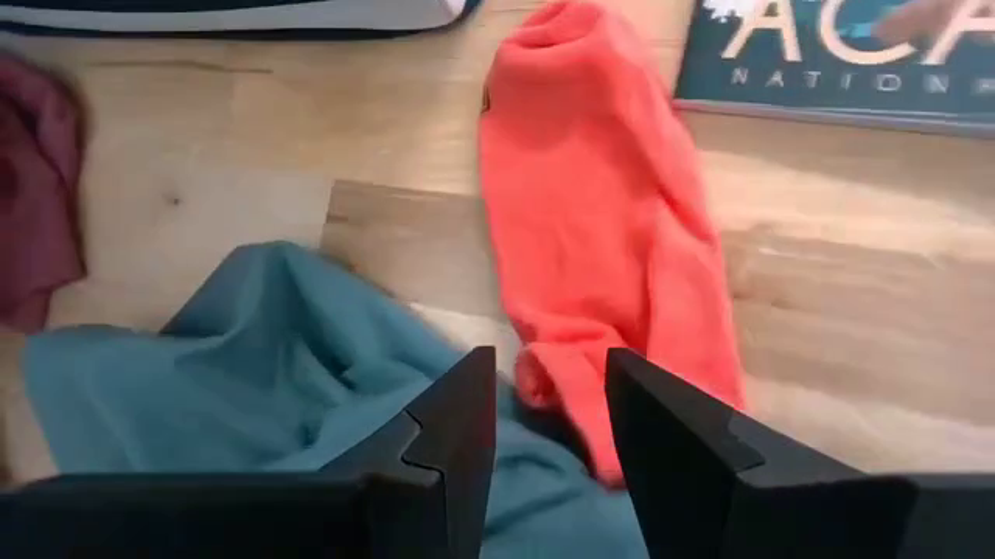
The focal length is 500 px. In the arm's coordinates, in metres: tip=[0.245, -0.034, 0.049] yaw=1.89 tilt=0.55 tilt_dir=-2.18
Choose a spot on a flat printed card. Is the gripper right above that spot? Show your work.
Flat printed card: pixel (841, 62)
Going straight down, the gripper lands at: (594, 352)
Offset right in the picture ≈ 0.071 m
Offset up in the picture ≈ 0.084 m
Picture right, in the arm's axes = (cos(yaw), sin(yaw)) = (cos(1.89), sin(1.89)) = (-0.314, 0.949)
Picture up, in the arm's axes = (-sin(yaw), cos(yaw)) = (-0.949, -0.314)
Move = offset right × picture right + offset up × picture up = 0.071 × (-0.314, 0.949) + 0.084 × (-0.949, -0.314) = (-0.102, 0.041) m
New position = tip + move = (0.245, -0.034) + (-0.102, 0.041) = (0.143, 0.007) m
Length of the move = √((-0.102)² + 0.041²) = 0.110 m
Lined up (within 0.02 m)? 0.110 ≥ 0.02, so no
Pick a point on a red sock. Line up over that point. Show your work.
Red sock: pixel (605, 233)
Going straight down, the gripper lands at: (594, 352)
Offset right in the picture ≈ 0.002 m
Offset up in the picture ≈ 0.037 m
Picture right, in the arm's axes = (cos(yaw), sin(yaw)) = (cos(1.89), sin(1.89)) = (-0.314, 0.949)
Picture up, in the arm's axes = (-sin(yaw), cos(yaw)) = (-0.949, -0.314)
Move = offset right × picture right + offset up × picture up = 0.002 × (-0.314, 0.949) + 0.037 × (-0.949, -0.314) = (-0.036, -0.010) m
New position = tip + move = (0.245, -0.034) + (-0.036, -0.010) = (0.209, -0.044) m
Length of the move = √((-0.036)² + (-0.010)²) = 0.037 m
Already lined up (within 0.02 m)? 0.037 ≥ 0.02, so no
